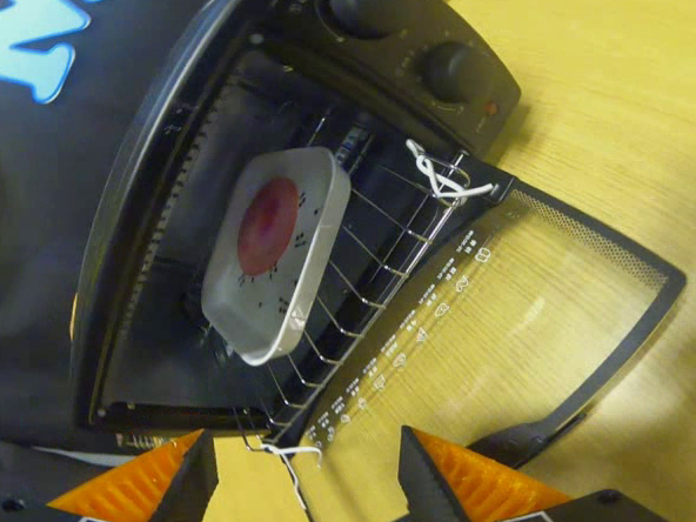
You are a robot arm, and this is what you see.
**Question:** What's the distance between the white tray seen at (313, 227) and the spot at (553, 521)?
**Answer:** approximately 18.7cm

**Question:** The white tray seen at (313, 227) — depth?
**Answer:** approximately 20.5cm

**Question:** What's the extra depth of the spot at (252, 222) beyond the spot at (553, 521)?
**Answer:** approximately 20.8cm

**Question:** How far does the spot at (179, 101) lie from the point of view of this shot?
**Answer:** approximately 12.1cm

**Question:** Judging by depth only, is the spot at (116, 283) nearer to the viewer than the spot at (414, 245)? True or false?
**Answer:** true

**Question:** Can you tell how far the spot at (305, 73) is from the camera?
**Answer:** approximately 14.2cm

